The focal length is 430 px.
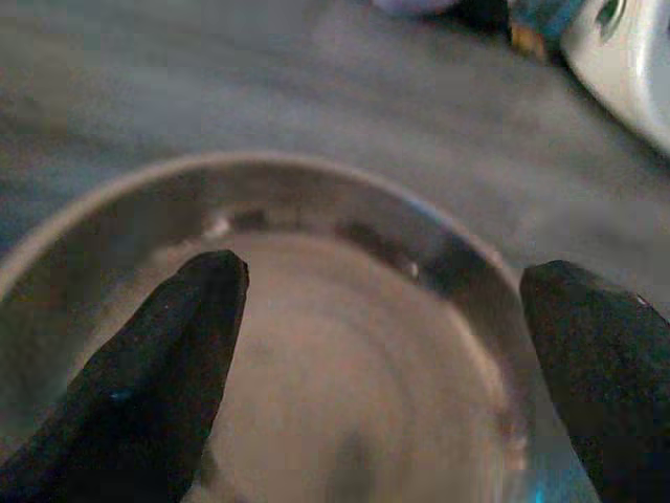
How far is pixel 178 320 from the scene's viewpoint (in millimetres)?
68

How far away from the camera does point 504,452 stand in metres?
0.147

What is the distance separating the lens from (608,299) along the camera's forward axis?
0.248ft

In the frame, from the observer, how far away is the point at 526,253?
0.232 meters

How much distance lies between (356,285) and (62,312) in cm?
10.0

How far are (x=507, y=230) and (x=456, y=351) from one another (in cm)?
10.2

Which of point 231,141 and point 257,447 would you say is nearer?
point 257,447

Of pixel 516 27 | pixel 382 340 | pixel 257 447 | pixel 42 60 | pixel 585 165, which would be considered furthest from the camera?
pixel 516 27

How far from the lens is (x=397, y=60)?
352 mm

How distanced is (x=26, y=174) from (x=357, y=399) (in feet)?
0.461

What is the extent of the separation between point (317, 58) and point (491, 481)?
0.273 meters

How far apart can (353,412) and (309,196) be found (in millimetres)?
89

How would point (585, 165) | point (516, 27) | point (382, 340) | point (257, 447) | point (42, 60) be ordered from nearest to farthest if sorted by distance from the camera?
point (257, 447), point (382, 340), point (42, 60), point (585, 165), point (516, 27)

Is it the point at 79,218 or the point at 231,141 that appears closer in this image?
the point at 79,218

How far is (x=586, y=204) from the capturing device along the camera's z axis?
29.7 centimetres

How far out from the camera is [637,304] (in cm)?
7.5

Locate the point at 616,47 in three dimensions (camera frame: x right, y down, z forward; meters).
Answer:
(0.233, -0.163, 0.355)

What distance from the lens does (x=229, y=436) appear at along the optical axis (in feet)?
0.397

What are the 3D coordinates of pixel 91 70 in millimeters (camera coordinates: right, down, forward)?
(-117, -84, 206)

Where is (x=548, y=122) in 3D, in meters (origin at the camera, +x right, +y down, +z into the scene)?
(0.188, -0.109, 0.377)

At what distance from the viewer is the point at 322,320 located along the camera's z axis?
15.6 cm

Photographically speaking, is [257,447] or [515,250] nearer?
[257,447]

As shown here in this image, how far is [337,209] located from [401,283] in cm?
4.2
